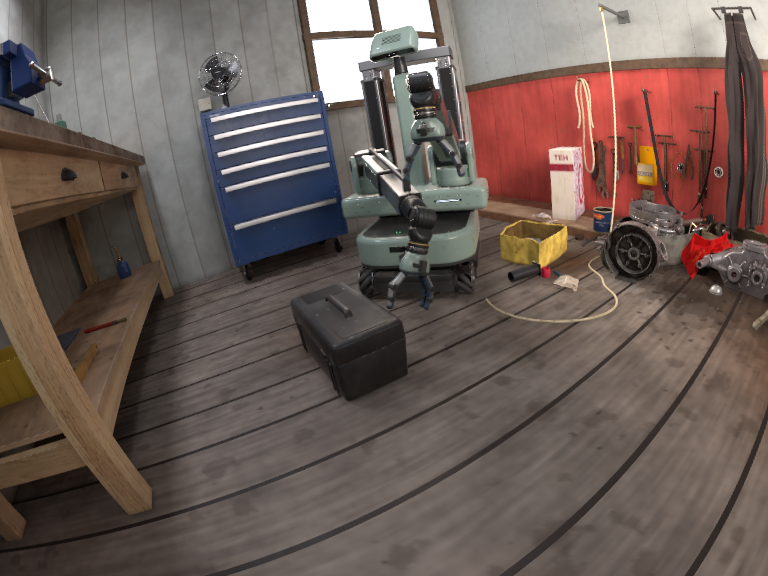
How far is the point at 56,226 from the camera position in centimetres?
147.1

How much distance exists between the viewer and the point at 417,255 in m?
0.981

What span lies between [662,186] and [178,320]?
2623 mm

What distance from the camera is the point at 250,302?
1699 mm

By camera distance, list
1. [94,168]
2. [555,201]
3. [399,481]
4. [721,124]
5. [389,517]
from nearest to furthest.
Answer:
[389,517]
[399,481]
[94,168]
[721,124]
[555,201]

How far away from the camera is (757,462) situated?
415mm

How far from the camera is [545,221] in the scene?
79.26 inches

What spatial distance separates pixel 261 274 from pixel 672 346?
2.032 m

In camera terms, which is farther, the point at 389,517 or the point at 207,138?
the point at 207,138

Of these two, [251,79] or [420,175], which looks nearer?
[420,175]

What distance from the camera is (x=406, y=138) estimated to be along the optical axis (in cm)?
144.8

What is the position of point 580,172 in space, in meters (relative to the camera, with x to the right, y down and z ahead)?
(1.198, -0.704, 1.930)

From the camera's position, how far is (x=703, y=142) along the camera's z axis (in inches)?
49.79

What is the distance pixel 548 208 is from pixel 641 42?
50.21 inches

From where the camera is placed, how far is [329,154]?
6.338 feet

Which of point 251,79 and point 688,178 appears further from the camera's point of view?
point 251,79

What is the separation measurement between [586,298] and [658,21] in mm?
1615

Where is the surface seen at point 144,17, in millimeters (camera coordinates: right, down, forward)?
(-1512, -1708, 1499)

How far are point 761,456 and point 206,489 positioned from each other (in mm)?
1258

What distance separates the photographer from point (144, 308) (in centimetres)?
131.7

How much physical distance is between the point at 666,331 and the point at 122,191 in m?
2.263

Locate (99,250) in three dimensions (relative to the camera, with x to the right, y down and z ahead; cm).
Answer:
(-181.0, -23.9, 182.4)

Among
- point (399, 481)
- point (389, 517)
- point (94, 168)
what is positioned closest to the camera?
point (389, 517)
